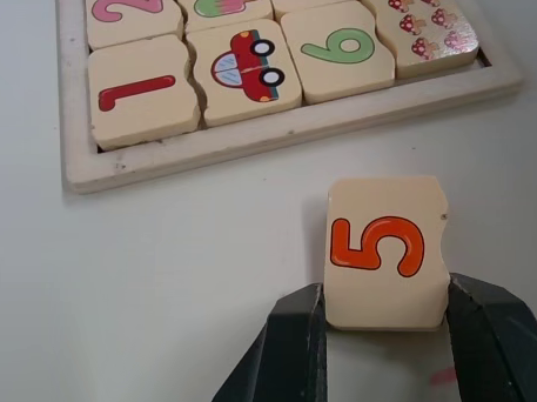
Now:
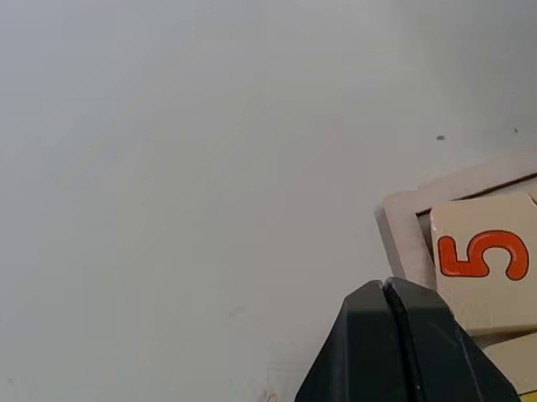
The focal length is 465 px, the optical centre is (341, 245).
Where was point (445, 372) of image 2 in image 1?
on the gripper
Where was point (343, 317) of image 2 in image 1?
on the gripper
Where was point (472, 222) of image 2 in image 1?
out of view
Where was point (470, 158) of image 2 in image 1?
out of view
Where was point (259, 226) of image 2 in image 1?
out of view
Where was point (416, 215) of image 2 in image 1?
out of view
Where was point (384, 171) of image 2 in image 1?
out of view
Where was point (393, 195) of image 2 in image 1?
out of view
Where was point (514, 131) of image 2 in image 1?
out of view
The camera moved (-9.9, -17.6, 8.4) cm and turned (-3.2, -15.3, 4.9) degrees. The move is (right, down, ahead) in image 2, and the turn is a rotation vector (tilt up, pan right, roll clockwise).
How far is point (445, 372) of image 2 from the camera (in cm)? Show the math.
Match in image 1: it moves with the camera, so can't triangulate
Depth by eye ≈ 6.7 cm
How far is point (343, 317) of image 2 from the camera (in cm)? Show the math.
Match in image 1: it moves with the camera, so can't triangulate
Depth by eye ≈ 7.9 cm
